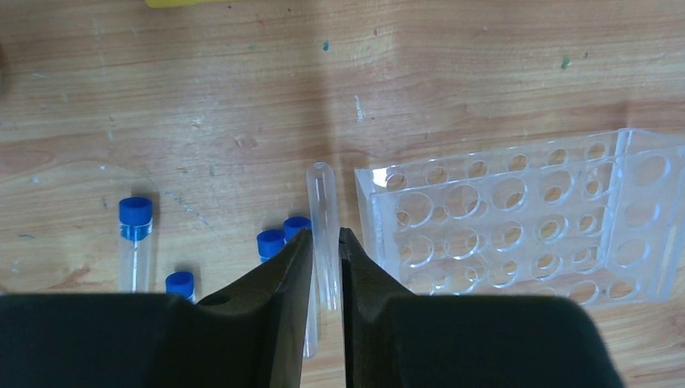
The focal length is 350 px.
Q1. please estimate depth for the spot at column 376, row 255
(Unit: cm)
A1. 16.9 cm

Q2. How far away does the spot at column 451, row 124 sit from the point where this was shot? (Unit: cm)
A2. 15.5 cm

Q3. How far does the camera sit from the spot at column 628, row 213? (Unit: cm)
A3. 16.7 cm

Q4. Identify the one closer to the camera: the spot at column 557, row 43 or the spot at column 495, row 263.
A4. The spot at column 557, row 43

